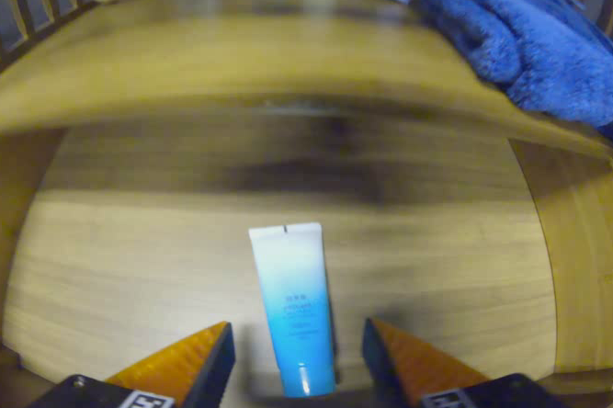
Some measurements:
distance from the blue-and-white tube located at (291, 305) to the countertop located at (186, 55) is roughly 0.168 m
A gripper closing on the blue-and-white tube located at (291, 305) needs an opening of about 0.036 m.
From the viewpoint of this photo, the blue-and-white tube located at (291, 305) is 0.161 m away.
